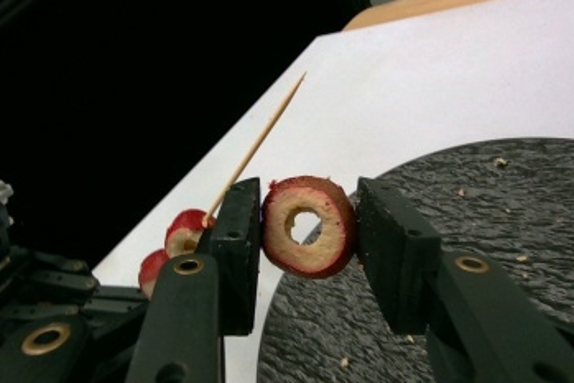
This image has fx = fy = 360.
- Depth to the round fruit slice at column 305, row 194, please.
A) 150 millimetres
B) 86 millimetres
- B
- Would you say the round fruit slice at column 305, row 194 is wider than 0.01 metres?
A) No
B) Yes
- B
